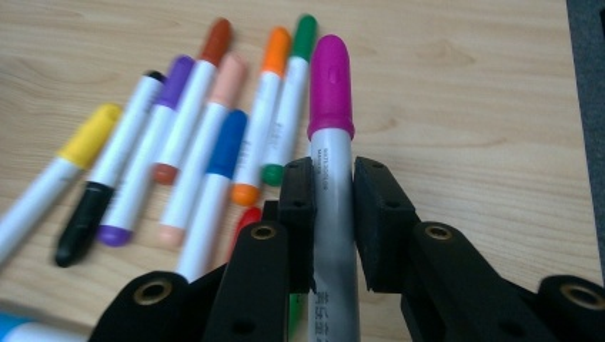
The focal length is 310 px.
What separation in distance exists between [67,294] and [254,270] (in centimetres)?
16.5

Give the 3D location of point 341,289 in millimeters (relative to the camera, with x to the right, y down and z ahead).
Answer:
(11, 33, 85)

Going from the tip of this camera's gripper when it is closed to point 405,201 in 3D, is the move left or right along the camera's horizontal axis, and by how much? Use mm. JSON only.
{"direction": "right", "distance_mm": 17}

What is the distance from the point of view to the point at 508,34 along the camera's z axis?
0.221 meters

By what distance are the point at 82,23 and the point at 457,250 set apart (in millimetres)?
338

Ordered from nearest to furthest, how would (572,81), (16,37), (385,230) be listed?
(385,230) < (572,81) < (16,37)

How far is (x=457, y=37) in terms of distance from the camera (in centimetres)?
22.4

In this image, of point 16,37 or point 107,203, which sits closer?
point 107,203

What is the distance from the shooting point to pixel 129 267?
0.170 metres

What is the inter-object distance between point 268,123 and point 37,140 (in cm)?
16.7

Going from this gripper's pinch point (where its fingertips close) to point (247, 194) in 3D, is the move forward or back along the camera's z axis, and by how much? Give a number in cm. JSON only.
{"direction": "forward", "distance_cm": 5.8}

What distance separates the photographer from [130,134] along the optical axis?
0.196 metres

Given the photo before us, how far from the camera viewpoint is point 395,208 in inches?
2.91

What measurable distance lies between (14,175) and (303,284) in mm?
228

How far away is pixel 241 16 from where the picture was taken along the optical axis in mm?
255

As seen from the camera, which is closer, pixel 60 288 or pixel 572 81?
pixel 60 288

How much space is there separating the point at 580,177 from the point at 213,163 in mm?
205

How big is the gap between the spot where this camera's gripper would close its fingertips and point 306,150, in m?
0.083

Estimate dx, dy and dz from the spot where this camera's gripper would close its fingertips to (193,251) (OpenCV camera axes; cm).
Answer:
(-6.4, 3.4, 4.4)

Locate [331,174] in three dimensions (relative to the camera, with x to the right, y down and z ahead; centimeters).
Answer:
(0.9, 0.1, 9.9)

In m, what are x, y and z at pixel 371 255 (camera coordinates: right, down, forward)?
(0.018, 0.022, 0.079)

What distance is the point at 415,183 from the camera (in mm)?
177

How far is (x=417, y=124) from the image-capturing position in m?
0.195

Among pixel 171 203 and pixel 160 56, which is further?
pixel 160 56

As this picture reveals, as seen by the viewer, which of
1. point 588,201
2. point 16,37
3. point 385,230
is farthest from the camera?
point 16,37

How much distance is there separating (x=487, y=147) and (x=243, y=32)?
0.195 meters

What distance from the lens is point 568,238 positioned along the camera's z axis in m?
0.157
